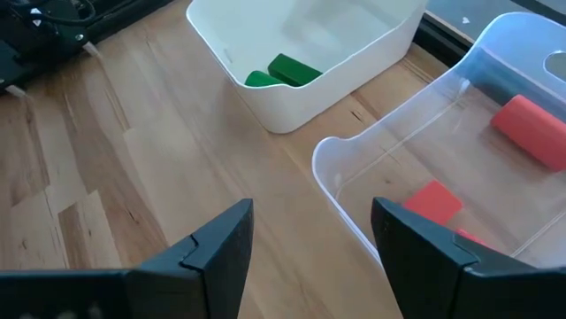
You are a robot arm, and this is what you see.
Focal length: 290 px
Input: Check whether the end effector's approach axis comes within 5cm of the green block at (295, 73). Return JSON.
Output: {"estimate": true}
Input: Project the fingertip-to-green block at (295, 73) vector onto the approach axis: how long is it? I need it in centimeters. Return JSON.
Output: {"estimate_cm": 20.8}
